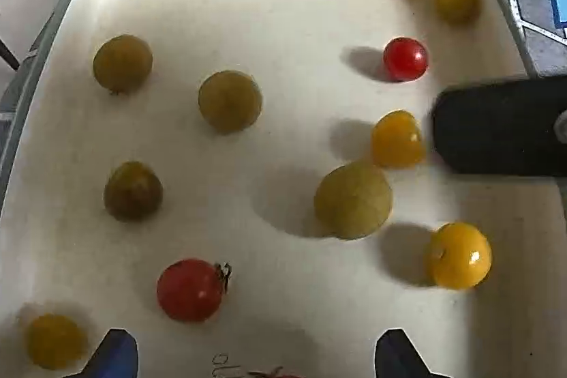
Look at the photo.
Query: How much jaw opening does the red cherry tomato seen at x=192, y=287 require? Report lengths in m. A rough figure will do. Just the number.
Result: 0.02
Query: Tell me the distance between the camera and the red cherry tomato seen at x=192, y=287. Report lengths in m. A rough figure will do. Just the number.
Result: 0.13
